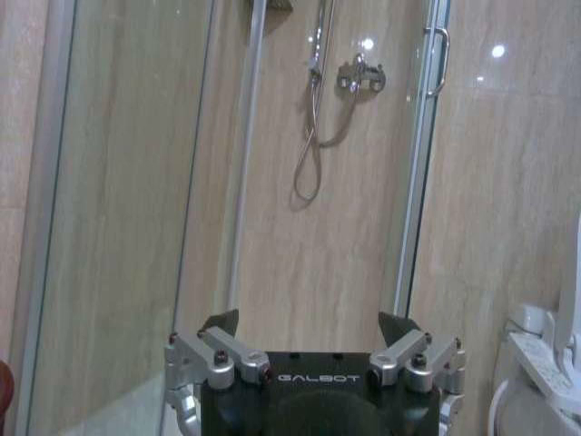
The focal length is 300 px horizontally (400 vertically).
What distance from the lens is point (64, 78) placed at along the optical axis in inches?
26.73

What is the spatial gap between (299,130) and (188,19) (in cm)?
56.3

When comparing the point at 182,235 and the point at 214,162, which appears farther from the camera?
the point at 214,162

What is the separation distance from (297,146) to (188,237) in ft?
1.87

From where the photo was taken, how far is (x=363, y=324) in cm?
126.5

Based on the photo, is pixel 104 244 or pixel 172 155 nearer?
pixel 104 244

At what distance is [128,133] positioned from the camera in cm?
85.9

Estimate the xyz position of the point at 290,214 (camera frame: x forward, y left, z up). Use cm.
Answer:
(136.8, 2.7, 1.8)

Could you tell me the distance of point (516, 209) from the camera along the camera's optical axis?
1161mm

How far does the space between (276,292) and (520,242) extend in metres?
1.00

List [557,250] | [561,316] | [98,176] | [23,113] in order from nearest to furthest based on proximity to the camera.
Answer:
[23,113]
[98,176]
[561,316]
[557,250]

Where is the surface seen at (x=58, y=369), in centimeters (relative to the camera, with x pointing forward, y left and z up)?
(72.0, 58.5, -27.5)

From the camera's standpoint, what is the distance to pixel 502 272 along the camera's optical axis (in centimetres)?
116.0

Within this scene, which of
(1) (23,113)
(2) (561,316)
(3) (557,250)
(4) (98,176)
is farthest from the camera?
(3) (557,250)

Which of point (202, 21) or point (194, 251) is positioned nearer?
point (202, 21)

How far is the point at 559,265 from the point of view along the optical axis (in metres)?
1.11

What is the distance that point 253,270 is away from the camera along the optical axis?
1.40 meters

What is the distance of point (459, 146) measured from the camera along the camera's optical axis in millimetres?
1220

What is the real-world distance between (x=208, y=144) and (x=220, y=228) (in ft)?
1.03

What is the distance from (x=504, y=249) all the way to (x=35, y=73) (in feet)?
4.98

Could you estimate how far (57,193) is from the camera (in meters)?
0.68

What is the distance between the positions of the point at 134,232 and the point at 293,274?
0.67m

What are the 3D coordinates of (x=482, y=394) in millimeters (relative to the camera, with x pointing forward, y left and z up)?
(1153, -724, -512)
